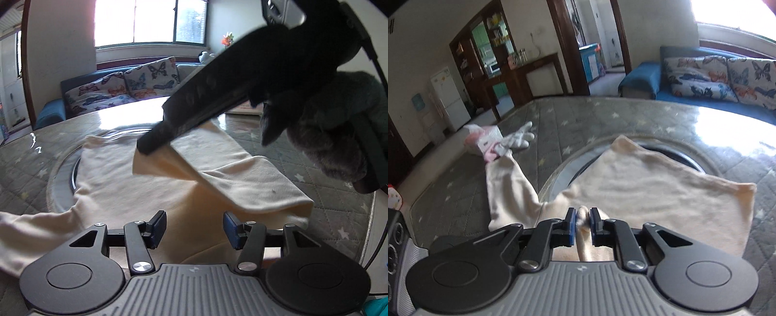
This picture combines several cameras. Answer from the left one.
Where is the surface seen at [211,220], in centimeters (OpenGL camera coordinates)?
(1.8, -5.3, -19.0)

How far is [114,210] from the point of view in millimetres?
196

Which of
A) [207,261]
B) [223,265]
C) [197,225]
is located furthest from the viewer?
[197,225]

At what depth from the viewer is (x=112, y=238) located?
0.294ft

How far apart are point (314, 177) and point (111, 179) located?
33.8 centimetres

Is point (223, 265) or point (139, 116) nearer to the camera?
point (223, 265)

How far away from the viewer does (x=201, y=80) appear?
3.12 inches

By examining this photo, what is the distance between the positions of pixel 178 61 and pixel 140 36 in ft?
2.647

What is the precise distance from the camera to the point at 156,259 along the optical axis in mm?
150

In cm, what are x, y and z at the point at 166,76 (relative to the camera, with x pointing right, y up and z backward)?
(-31.6, 105.7, -179.1)

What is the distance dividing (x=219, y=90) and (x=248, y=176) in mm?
184

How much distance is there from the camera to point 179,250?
0.159 meters

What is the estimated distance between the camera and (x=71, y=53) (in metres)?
1.189

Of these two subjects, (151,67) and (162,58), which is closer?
(151,67)

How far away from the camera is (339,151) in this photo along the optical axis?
8.2cm

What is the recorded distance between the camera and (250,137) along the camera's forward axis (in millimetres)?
375

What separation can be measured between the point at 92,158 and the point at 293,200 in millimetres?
312

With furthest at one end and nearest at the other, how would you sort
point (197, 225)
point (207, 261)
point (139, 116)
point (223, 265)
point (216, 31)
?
point (216, 31) → point (139, 116) → point (197, 225) → point (207, 261) → point (223, 265)

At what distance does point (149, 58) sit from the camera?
200.5cm

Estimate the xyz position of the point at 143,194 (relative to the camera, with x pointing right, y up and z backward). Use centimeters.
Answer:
(-6.7, -2.9, -22.3)

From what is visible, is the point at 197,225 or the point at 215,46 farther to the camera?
the point at 215,46

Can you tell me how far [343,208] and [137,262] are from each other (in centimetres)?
29.9

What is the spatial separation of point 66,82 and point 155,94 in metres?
0.976
